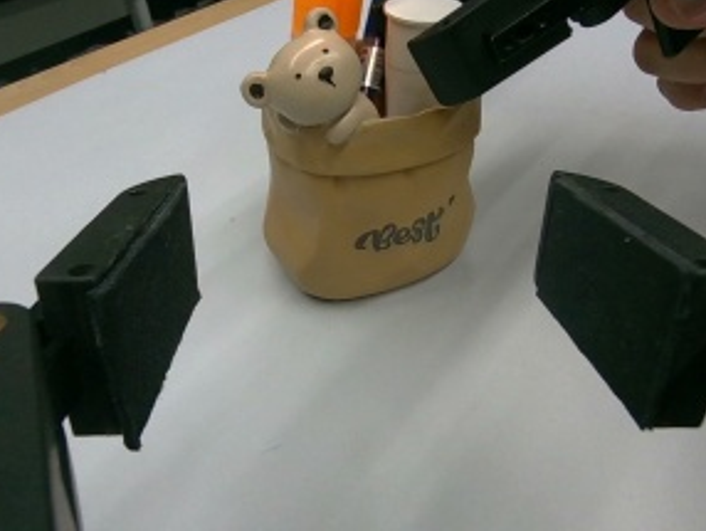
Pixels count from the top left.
Give your best guess for how wide the pen pot @ (369,206) is. -> Approx. 7.9 cm.
